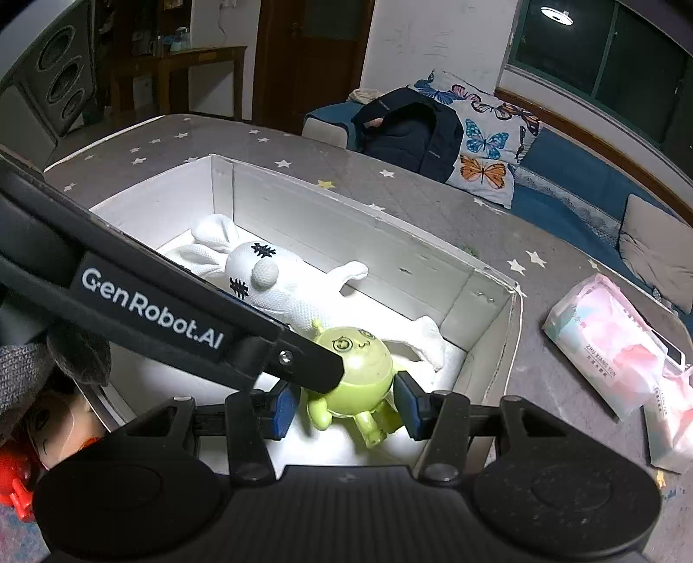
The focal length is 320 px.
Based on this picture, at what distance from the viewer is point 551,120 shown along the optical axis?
143.2cm

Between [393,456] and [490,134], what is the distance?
146.5 cm

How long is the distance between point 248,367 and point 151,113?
4116 millimetres

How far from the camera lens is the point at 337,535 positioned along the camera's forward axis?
4.1 centimetres

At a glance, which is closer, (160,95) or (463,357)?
(463,357)

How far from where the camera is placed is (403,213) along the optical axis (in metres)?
0.362

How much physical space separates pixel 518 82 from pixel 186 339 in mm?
2343

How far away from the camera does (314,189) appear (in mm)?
229

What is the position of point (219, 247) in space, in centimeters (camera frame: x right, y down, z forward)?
(-9.6, -4.0, 23.0)

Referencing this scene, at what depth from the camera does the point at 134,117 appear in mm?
2686

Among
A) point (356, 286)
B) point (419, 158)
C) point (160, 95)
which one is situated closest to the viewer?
point (356, 286)

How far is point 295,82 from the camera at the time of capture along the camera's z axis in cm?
199.7

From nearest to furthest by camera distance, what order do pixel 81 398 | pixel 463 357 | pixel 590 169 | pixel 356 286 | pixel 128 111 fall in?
1. pixel 81 398
2. pixel 463 357
3. pixel 356 286
4. pixel 590 169
5. pixel 128 111

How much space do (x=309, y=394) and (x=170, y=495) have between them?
0.090m

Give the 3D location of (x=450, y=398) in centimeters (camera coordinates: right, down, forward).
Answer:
(3.3, 3.1, 9.4)

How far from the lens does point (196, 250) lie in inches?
8.52

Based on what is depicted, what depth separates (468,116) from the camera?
1.207 metres

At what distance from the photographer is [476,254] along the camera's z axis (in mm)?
328

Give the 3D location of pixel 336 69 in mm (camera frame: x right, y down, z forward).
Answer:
(-64, -1587, 1810)

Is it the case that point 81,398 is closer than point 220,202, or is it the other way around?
point 81,398

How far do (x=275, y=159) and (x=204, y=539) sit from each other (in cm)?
46.3

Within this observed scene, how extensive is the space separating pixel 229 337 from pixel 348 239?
0.554 ft
